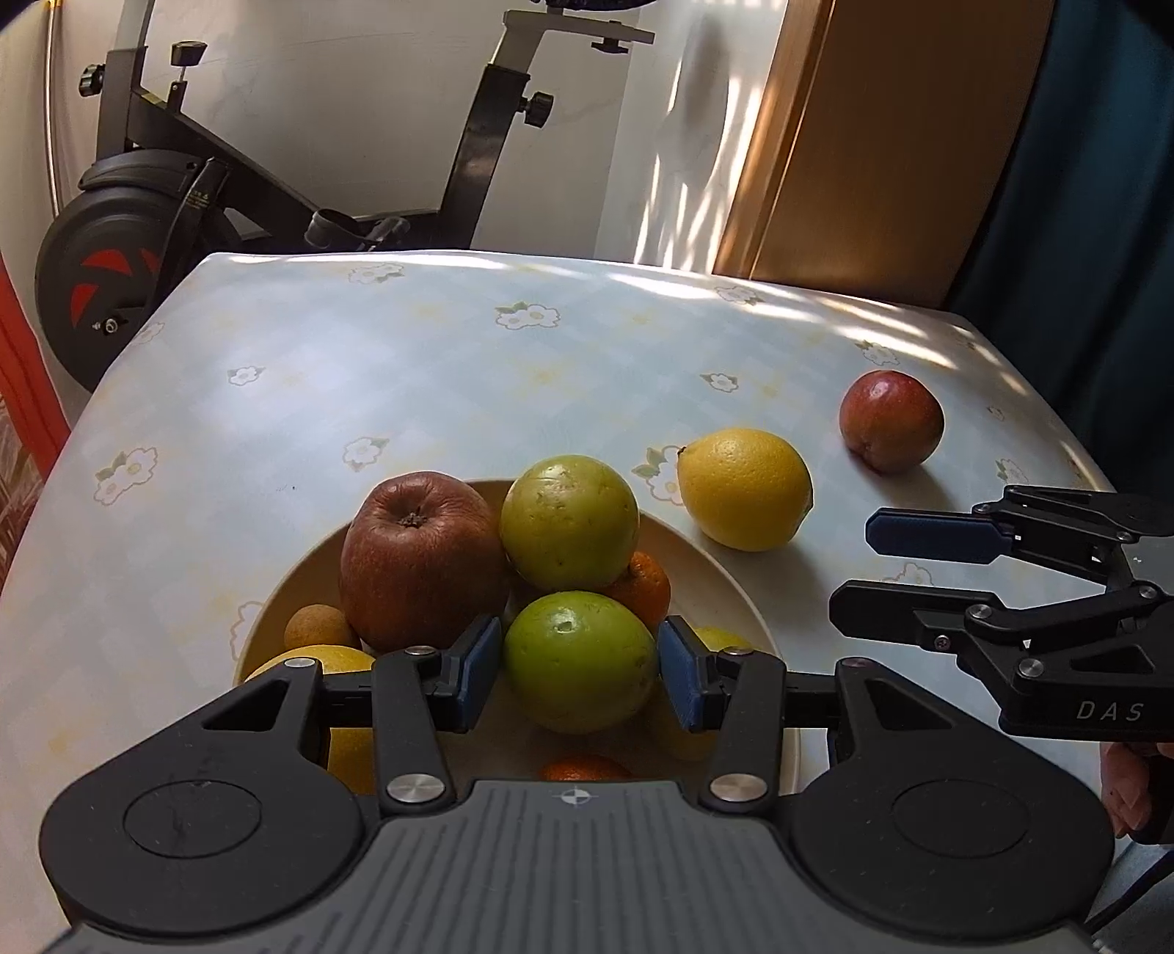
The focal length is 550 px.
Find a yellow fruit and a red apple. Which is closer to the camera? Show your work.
Yellow fruit: pixel (743, 481), depth ≈ 22.3 cm
Red apple: pixel (890, 419), depth ≈ 28.4 cm
Compare the depths: 22.3 < 28.4
Closer: yellow fruit
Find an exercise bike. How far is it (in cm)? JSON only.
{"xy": [144, 220], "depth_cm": 54.4}
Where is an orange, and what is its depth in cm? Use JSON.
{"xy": [642, 588], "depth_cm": 19.9}
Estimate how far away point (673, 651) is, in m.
0.124
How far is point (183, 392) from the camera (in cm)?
27.3
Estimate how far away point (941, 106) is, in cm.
36.1
